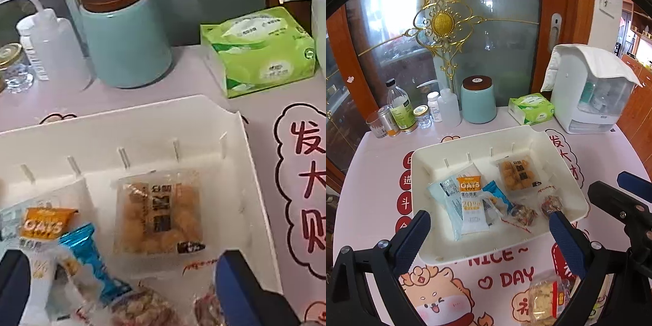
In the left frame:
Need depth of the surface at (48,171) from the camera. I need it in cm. Looks like 43.2 cm.
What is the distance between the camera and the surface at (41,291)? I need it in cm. Maybe 30.6 cm.
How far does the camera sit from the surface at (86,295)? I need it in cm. It's roughly 30.5 cm from the lens.
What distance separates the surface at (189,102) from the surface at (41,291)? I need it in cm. Around 22.7 cm, point to point.
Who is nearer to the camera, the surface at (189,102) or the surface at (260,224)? The surface at (260,224), I think.
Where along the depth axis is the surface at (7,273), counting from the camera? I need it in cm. The depth is 9.7 cm.
